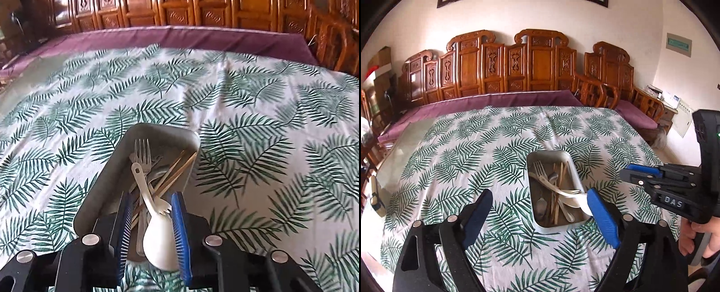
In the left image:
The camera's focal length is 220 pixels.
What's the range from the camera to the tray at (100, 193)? About 29.1 cm
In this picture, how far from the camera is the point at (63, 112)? About 48.6 cm
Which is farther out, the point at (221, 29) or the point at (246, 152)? The point at (221, 29)
